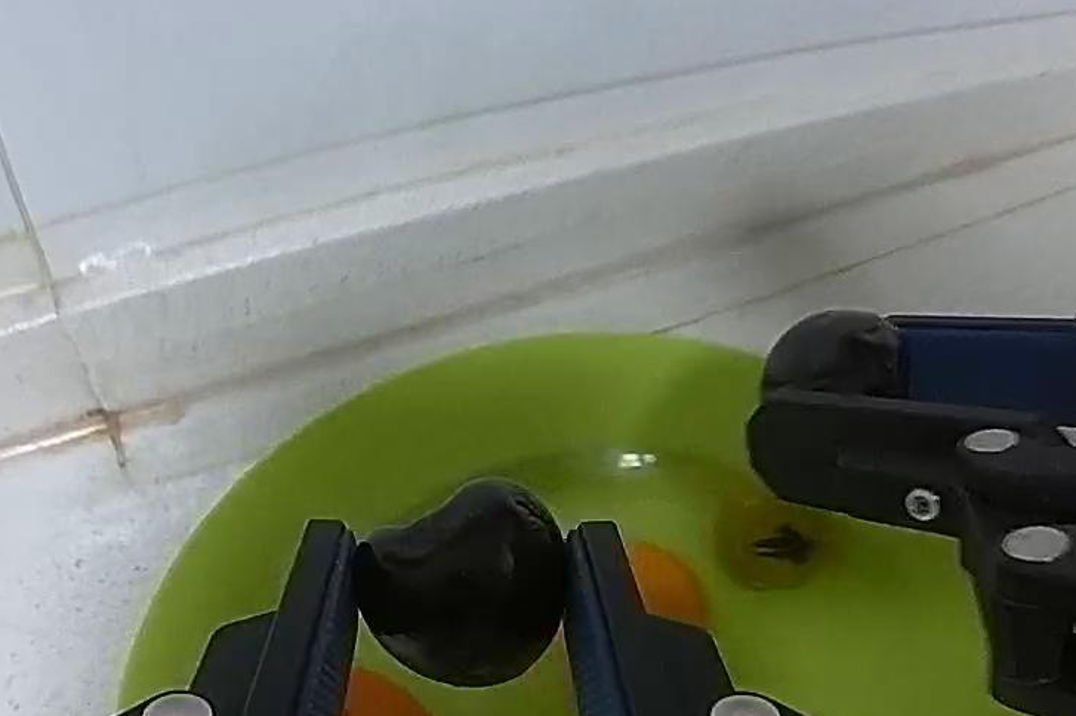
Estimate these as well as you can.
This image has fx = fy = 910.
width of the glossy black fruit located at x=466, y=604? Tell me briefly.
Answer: The glossy black fruit located at x=466, y=604 is roughly 2.6 cm across.
